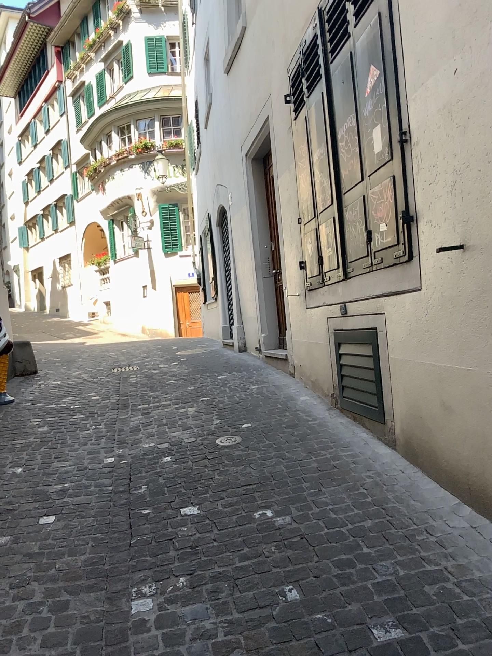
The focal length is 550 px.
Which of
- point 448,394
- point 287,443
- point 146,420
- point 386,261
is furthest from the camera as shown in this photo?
point 146,420

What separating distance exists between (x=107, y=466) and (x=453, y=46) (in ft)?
10.2

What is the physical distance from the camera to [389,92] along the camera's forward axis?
2984 millimetres

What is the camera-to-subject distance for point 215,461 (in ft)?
11.9

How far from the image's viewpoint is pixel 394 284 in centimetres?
324

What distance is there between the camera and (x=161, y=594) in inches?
87.4

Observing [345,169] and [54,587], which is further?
[345,169]

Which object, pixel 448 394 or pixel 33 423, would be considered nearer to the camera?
pixel 448 394

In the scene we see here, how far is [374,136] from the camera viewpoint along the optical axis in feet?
10.7

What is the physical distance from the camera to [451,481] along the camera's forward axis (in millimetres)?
2807

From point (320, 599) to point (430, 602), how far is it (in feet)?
1.32

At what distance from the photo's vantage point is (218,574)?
2.32 metres

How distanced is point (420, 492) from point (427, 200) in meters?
1.50

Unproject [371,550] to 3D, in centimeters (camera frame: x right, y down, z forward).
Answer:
(54, 97, 237)

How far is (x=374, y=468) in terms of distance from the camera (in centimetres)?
322

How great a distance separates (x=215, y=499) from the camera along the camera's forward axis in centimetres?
303

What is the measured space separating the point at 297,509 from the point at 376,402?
1169 mm

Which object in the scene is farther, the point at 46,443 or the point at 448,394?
the point at 46,443

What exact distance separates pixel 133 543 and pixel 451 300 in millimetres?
1922

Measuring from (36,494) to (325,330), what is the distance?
2.57 meters

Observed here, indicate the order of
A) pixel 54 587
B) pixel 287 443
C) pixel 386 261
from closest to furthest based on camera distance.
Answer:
1. pixel 54 587
2. pixel 386 261
3. pixel 287 443

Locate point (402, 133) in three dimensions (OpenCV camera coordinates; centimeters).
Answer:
(82, -102, 290)

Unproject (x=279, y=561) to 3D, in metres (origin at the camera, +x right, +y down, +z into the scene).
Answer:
(0.14, 1.01, 2.36)
